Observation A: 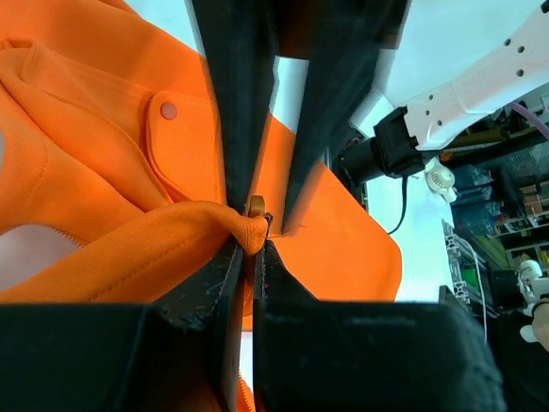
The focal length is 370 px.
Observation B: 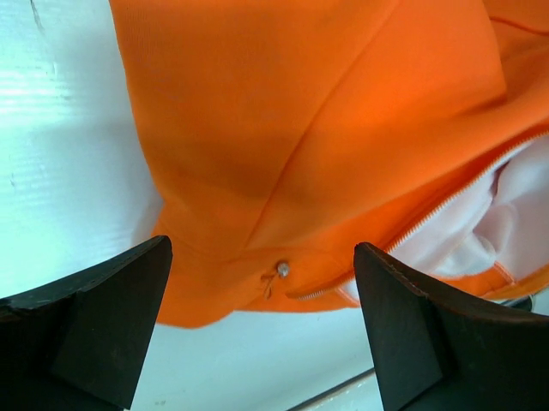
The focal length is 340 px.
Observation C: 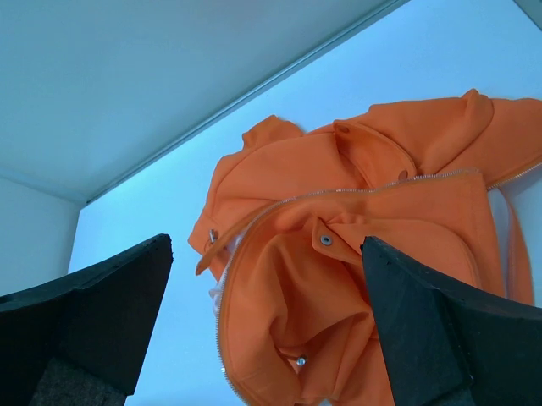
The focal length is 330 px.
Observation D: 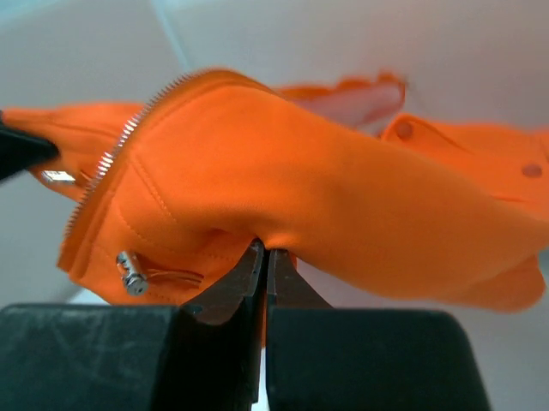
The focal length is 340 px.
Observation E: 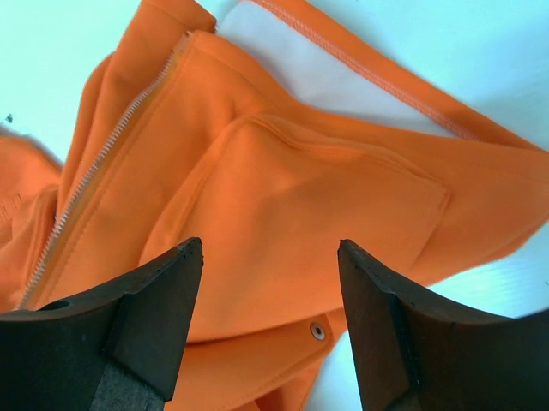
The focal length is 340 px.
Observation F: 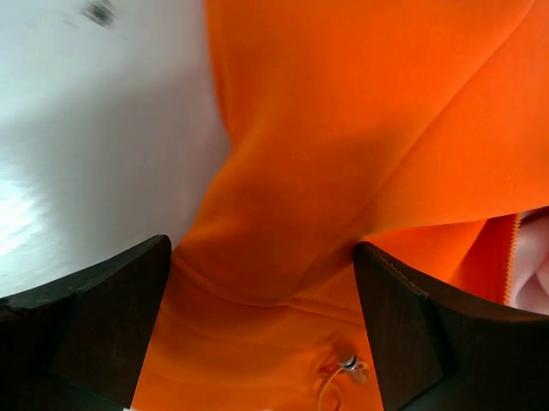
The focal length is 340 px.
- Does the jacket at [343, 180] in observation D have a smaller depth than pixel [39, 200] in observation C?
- yes
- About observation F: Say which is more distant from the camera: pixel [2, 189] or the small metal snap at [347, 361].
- the small metal snap at [347, 361]
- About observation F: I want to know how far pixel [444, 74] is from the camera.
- 13.7 centimetres
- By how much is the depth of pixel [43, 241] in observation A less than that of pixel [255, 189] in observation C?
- 25.4 centimetres
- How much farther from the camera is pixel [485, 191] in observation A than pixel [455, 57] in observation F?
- 352.4 centimetres
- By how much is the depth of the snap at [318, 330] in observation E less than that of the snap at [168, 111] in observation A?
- 6.4 centimetres
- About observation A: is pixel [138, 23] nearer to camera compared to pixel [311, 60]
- no
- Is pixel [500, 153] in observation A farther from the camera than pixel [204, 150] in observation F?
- yes
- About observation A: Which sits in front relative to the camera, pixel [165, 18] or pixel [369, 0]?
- pixel [369, 0]
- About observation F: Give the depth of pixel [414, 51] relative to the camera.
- 13.4 centimetres
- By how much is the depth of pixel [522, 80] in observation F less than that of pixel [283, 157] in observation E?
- 6.6 centimetres
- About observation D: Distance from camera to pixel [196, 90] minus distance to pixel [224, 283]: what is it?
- 5.9 centimetres
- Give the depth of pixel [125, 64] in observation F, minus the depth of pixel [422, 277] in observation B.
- 4.1 centimetres
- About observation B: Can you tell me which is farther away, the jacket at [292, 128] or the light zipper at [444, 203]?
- the light zipper
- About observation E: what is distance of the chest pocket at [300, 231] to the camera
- 21.5 centimetres
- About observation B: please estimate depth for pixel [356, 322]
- 37.3 centimetres
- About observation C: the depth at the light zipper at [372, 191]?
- 40.1 centimetres
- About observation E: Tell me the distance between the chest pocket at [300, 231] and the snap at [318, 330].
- 9.6 centimetres
